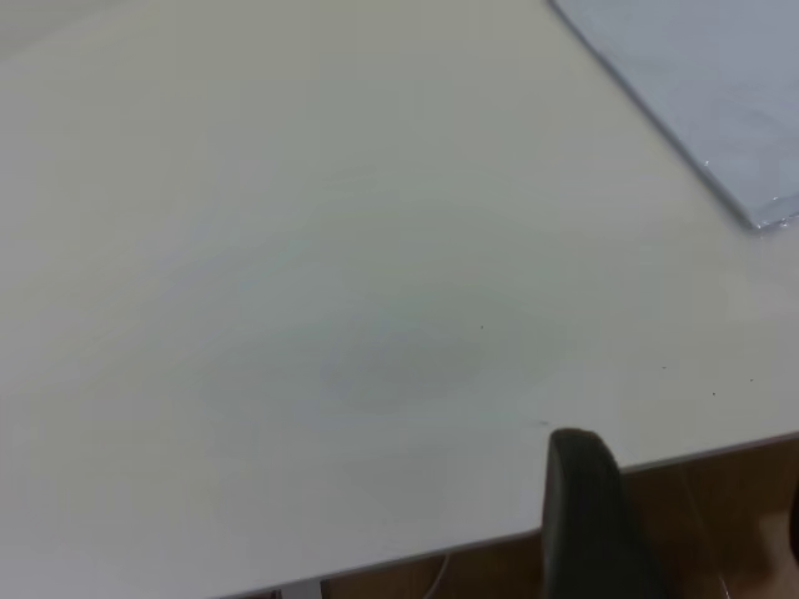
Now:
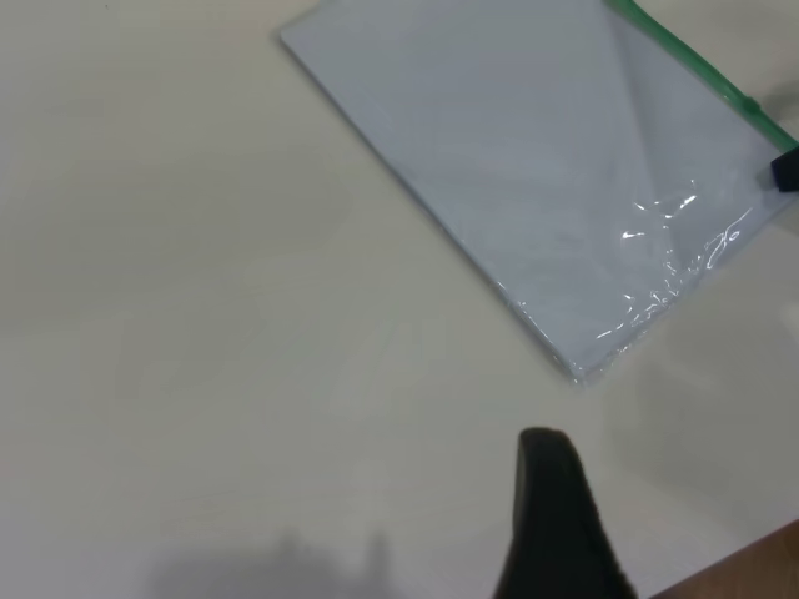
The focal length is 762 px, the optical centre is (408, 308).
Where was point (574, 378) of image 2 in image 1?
[753, 227]
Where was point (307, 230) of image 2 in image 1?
[516, 95]
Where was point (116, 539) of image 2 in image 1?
[333, 296]
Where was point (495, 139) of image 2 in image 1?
[695, 34]
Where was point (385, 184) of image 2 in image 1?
[588, 65]
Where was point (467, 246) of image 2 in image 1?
[658, 116]
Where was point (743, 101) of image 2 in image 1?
out of view
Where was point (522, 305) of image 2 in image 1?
[706, 165]
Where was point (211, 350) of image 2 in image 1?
[425, 174]
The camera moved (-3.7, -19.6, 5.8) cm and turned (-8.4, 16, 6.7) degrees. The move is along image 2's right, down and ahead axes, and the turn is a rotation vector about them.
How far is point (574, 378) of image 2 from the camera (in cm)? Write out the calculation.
Match in image 1: (753, 227)
Lens distortion: small
Corrected for the turn = (753, 227) rotated by (8.4, -16, -6.7) degrees = (509, 96)
Shift in y = 96 - 378 = -282 px
Pixels from centre = 96 - 308 = -212 px
Depth = (focal length * move down - pixels from centre * move ahead) / shift = (762 * (-19.6) - (-212) * 5.8) / (-282) = (-14935.2 - (-1229.6)) / (-282) = -13705.6 / (-282) = 48.6 cm
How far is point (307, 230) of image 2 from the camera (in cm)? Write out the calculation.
Match in image 1: (516, 95)
Lens distortion: small
Corrected for the turn = (516, 95) rotated by (8.4, -16, -6.7) degrees = (268, -32)
Shift in y = -32 - 230 = -262 px
Pixels from centre = -32 - 308 = -340 px
Depth = (focal length * move down - pixels from centre * move ahead) / shift = (762 * (-19.6) - (-340) * 5.8) / (-262) = (-14935.2 - (-1972)) / (-262) = -12963.2 / (-262) = 49.5 cm
